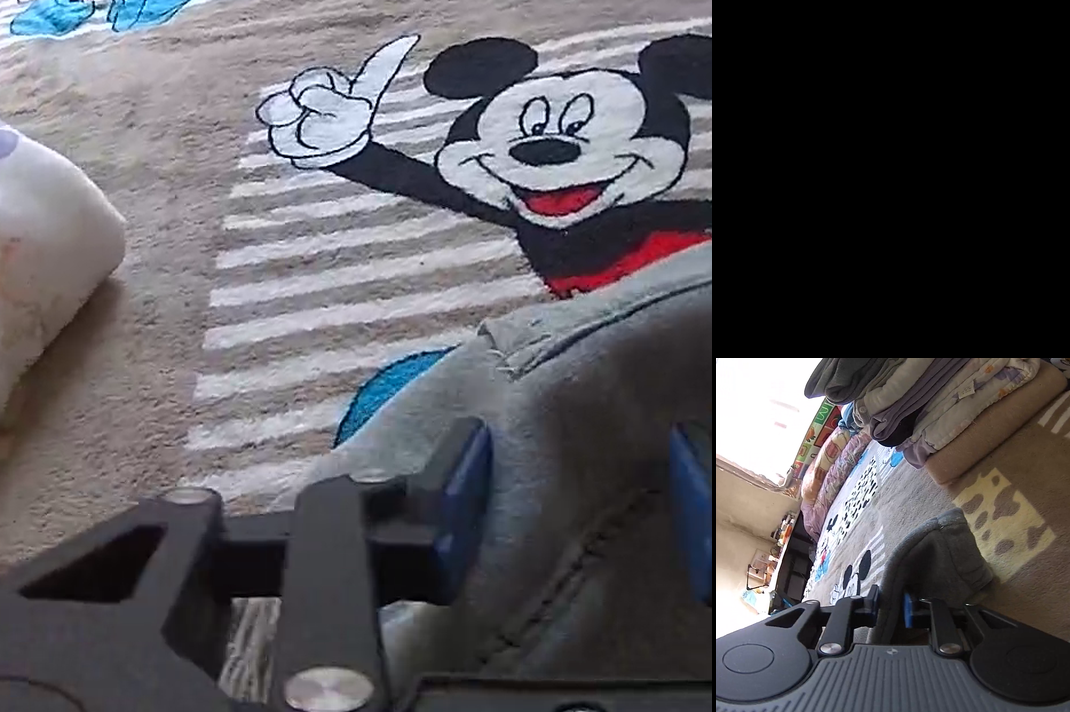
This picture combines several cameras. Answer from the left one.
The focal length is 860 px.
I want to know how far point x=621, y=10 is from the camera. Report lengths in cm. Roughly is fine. I'd say 43 cm.
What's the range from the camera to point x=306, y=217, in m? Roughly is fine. Roughly 0.36 m from the viewpoint.
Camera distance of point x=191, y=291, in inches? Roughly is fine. I'd estimate 13 in.
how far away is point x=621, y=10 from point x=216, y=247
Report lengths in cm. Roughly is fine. 26 cm
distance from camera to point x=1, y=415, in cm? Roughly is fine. That's 31 cm.
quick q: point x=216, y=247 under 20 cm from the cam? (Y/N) N
